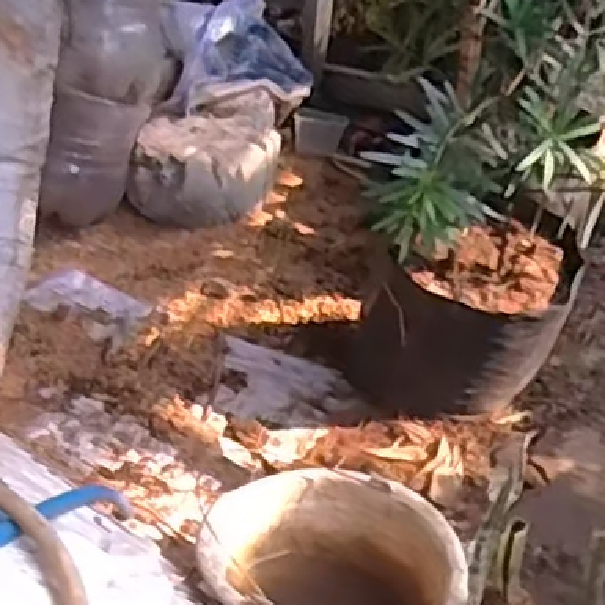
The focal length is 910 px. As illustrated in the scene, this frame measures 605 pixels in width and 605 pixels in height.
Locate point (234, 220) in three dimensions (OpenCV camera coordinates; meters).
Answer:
(-0.124, -0.144, 1.624)

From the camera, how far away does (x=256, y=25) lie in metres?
1.89

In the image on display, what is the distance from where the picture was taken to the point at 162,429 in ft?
3.97

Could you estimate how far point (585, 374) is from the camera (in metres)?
1.29

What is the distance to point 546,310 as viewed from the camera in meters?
1.10

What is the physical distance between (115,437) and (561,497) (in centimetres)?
56.6

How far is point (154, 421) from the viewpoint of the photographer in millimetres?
1218

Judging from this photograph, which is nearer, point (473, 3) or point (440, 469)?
point (473, 3)

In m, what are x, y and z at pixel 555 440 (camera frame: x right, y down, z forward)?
(0.312, 0.176, 1.185)

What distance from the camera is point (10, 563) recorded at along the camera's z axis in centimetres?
69.1

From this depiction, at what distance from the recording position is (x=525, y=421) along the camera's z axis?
1204mm

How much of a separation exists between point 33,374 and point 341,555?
1.878 ft

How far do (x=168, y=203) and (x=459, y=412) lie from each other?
2.236 feet

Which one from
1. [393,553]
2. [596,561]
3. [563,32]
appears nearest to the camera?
[596,561]

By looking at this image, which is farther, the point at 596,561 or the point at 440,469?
the point at 440,469

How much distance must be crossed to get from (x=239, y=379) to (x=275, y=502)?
15.23 inches

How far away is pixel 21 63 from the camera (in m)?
1.25

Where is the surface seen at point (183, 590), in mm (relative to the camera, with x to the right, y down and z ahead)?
(-108, 261, 800)

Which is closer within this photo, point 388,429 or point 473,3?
point 473,3

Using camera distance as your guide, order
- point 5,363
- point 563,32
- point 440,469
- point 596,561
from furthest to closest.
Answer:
1. point 5,363
2. point 440,469
3. point 563,32
4. point 596,561

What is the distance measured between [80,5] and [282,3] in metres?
1.29

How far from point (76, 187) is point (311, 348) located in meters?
0.56

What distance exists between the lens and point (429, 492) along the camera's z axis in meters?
1.12
